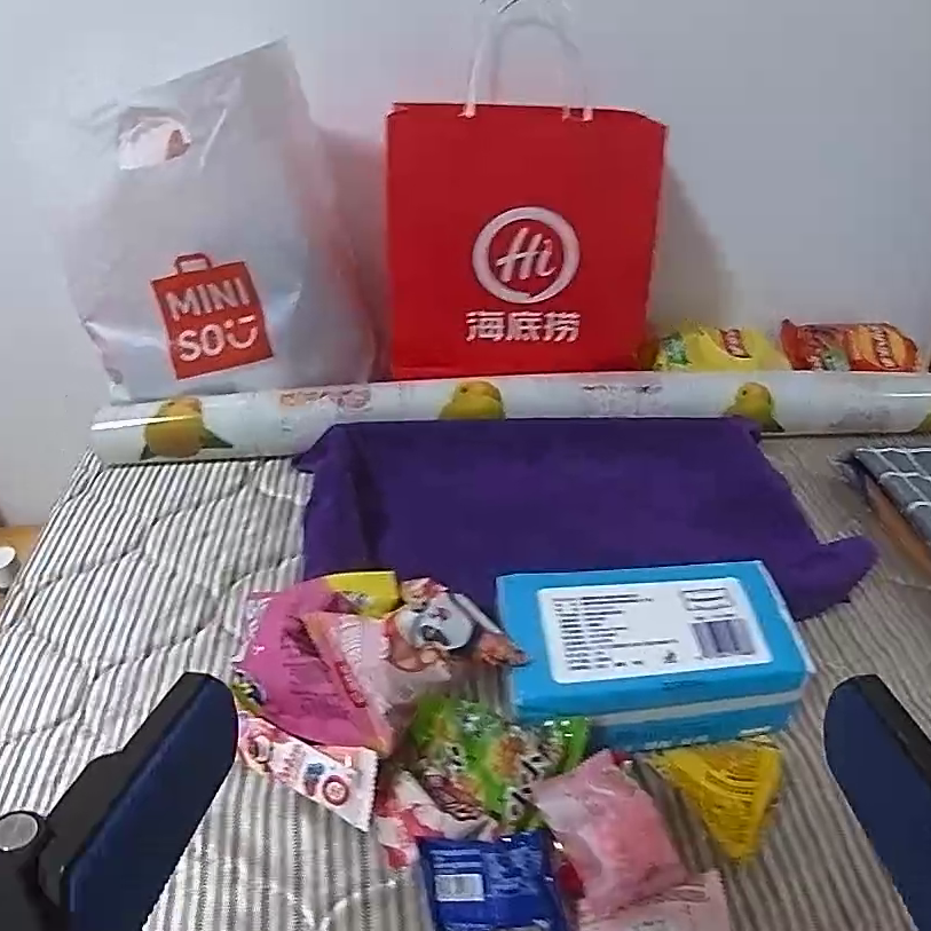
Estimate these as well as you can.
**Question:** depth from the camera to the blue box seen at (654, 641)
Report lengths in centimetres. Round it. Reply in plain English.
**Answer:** 35 centimeters.

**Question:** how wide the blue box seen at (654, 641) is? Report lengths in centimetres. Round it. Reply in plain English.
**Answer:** Close to 10 centimeters.

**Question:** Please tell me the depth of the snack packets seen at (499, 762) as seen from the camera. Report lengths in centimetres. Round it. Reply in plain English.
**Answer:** 28 centimeters, roughly.

